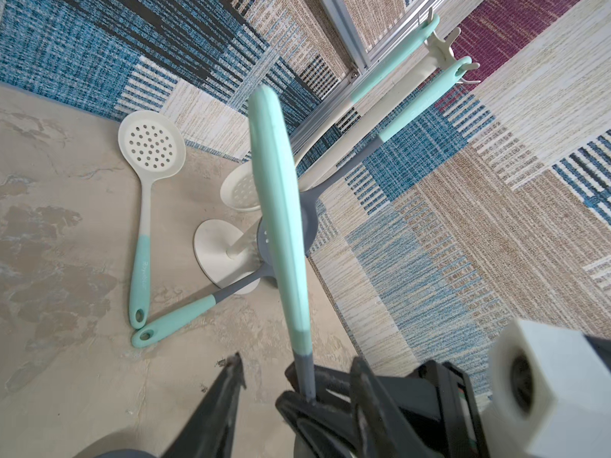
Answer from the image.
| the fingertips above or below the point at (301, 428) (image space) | above |
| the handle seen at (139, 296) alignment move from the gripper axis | left 0.18 m and down 0.11 m |
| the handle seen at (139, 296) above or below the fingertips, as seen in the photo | above |
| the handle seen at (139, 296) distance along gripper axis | 0.16 m |
